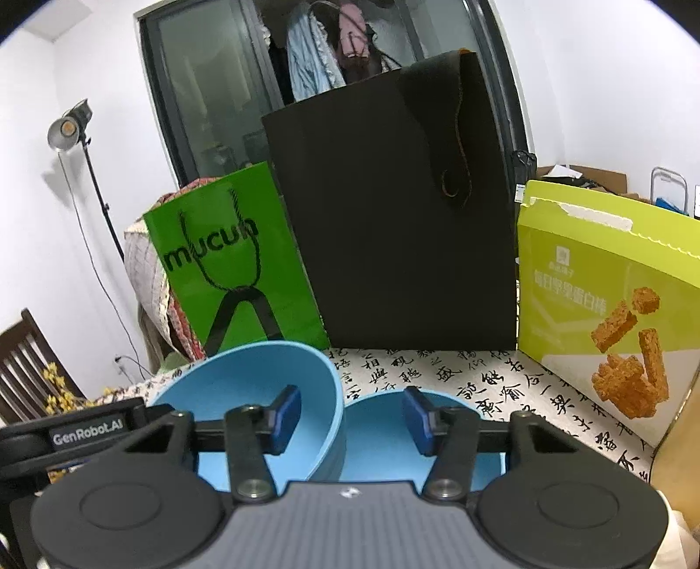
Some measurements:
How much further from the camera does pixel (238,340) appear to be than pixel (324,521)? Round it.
About 40 centimeters.
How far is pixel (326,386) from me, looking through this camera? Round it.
About 19 centimeters.
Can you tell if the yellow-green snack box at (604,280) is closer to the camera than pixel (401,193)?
Yes.
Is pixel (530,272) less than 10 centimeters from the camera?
No.
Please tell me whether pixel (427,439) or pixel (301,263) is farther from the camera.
Pixel (301,263).
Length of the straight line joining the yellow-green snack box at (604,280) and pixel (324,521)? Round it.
About 28 centimeters.
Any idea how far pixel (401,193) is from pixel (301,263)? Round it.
About 17 centimeters.
